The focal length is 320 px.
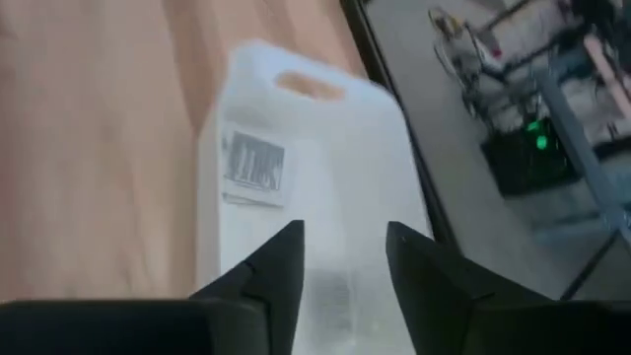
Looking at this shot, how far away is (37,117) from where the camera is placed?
17.6 cm

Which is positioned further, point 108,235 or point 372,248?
point 372,248

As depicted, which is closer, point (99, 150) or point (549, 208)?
point (99, 150)

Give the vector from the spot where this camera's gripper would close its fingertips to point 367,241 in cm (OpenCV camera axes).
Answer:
(2.9, 3.5, 15.7)

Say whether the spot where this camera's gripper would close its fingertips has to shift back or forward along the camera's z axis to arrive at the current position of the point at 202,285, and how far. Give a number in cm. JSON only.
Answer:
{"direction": "forward", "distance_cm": 8.2}

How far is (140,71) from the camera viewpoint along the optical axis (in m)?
0.219

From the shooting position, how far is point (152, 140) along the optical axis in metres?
0.209

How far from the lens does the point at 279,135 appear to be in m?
0.254

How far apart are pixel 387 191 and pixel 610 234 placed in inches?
133.02

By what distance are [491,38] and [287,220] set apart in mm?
3312

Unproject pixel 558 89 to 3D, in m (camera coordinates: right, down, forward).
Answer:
(1.796, -0.659, 2.376)

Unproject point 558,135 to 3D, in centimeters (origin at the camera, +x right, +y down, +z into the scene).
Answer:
(176.0, -30.4, 232.9)

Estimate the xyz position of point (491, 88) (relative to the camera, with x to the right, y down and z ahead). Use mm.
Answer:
(1457, -751, 2687)

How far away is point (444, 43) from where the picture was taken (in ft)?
9.206

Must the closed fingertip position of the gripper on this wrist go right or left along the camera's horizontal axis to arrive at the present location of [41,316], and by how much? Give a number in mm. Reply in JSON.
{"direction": "left", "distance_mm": 41}

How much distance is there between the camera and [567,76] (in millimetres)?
2500

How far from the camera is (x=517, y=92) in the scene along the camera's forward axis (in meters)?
2.557

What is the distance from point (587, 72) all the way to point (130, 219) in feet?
10.508

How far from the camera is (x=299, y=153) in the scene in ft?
0.867

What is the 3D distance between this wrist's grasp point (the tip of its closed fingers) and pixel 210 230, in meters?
0.112

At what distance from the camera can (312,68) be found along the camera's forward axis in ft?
0.712

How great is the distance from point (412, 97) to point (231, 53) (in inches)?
85.26

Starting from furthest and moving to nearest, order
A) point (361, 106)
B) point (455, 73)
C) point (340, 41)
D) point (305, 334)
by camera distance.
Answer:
point (455, 73)
point (340, 41)
point (361, 106)
point (305, 334)

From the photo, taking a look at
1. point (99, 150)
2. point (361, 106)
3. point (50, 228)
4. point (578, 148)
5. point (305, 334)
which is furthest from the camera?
point (578, 148)

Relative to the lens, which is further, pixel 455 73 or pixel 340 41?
pixel 455 73

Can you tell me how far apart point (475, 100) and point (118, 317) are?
3.107 meters

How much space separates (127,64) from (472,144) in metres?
2.642
